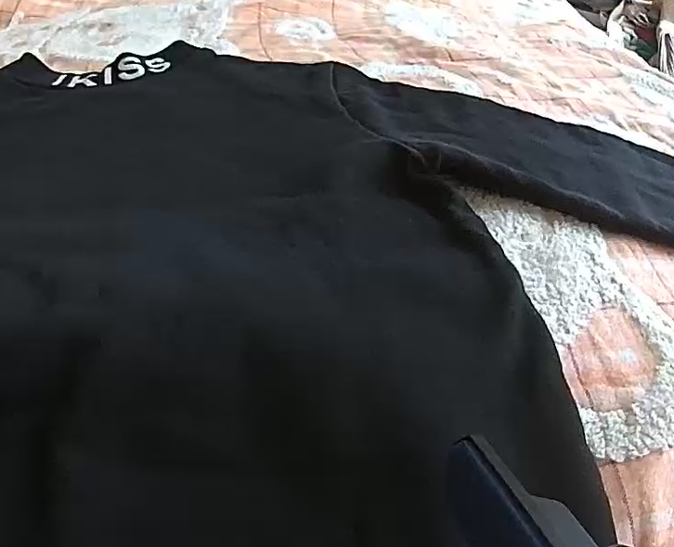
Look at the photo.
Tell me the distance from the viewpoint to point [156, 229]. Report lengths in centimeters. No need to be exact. 26cm.
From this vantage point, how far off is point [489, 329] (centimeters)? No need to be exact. 22cm.
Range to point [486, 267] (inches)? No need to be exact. 10in.
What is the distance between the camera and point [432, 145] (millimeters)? 305mm.
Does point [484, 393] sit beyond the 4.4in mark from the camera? Yes.
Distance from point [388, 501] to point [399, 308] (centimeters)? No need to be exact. 8cm.
